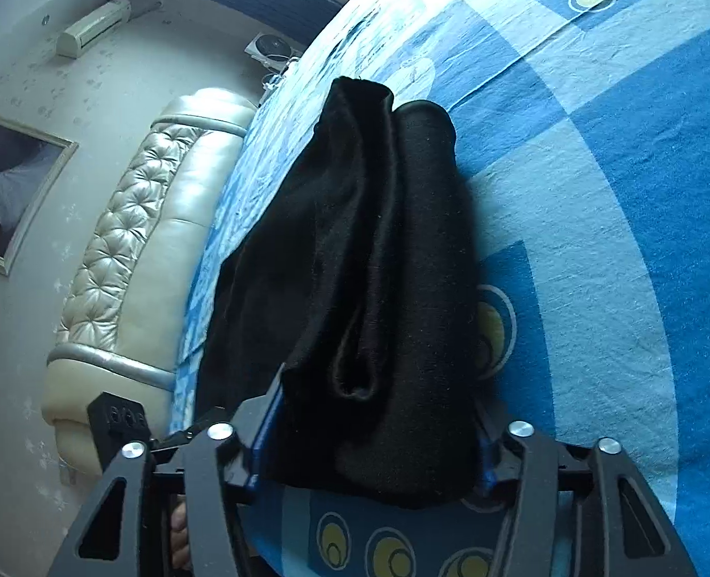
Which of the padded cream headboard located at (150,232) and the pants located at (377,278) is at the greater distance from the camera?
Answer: The padded cream headboard.
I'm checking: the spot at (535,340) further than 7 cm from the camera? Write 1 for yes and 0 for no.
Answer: 1
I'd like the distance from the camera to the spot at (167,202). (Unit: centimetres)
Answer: 117.9 cm.
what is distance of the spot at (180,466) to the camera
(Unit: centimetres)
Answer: 6.6 cm.
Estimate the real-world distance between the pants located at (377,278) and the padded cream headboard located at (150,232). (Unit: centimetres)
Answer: 132.5 cm.
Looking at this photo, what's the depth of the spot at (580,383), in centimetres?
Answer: 7.1 cm.
